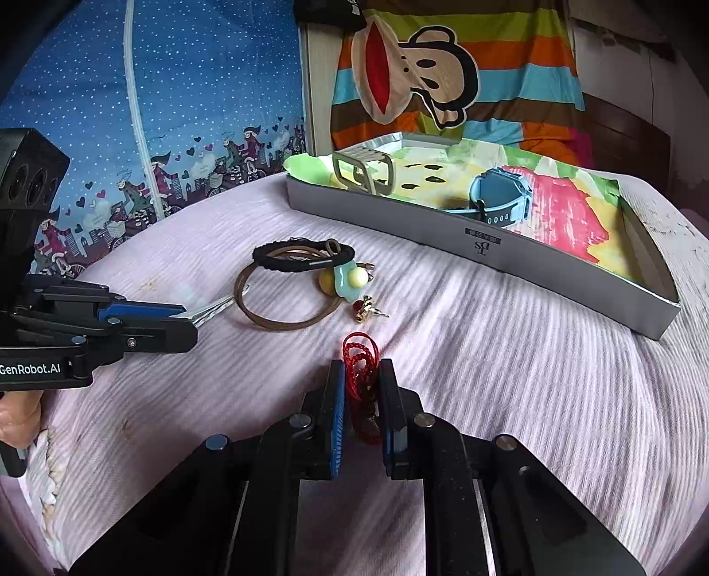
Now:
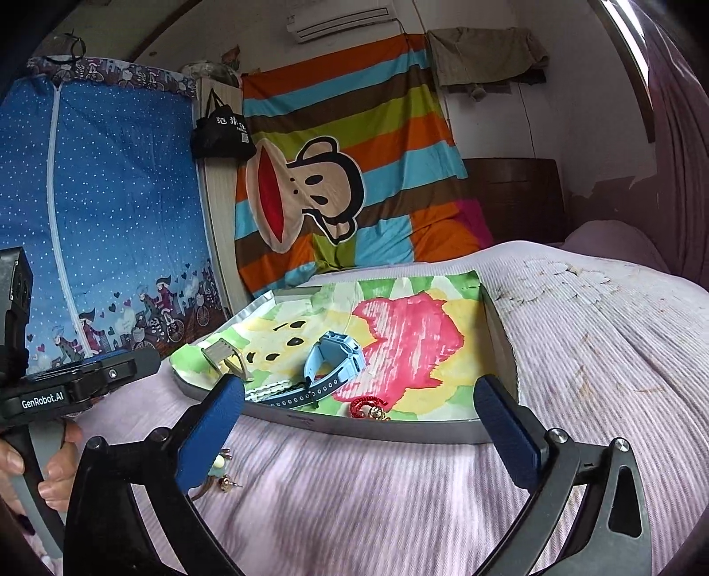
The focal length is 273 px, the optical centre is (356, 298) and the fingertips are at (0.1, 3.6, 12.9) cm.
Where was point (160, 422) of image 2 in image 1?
[258, 233]
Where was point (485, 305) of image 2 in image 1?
[623, 215]
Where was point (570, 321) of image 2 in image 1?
[692, 267]
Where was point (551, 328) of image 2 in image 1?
[680, 264]
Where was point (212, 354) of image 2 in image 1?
[355, 155]
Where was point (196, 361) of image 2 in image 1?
[315, 173]
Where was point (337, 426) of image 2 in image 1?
[519, 259]
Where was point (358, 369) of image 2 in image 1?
[523, 216]
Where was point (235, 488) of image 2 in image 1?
[377, 318]
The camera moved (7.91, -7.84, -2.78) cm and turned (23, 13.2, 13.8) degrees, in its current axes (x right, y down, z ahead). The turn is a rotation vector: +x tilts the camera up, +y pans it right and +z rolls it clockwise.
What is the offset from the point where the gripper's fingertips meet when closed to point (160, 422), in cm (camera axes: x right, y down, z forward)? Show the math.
Match in image 1: (258, 233)
Lens distortion: too large to triangulate
Depth ≈ 20.7 cm
Right of the camera ≈ -20.4 cm
Down from the camera ≈ 12.9 cm
Offset = (right, down, depth) - fingertips = (-20.4, 12.9, 20.7) - (0.1, 3.6, 12.9) = (-20.5, 9.3, 7.8) cm
Between the fingers? no
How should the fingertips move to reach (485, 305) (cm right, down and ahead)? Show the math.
Match in image 1: (623, 215)
Lens distortion: too large to triangulate
Depth ≈ 32.1 cm
Right of the camera ≈ 16.4 cm
Down from the camera ≈ 0.9 cm
Offset = (right, down, depth) - fingertips = (16.4, 0.9, 32.1) - (0.1, 3.6, 12.9) = (16.3, -2.7, 19.2) cm
Between the fingers? no
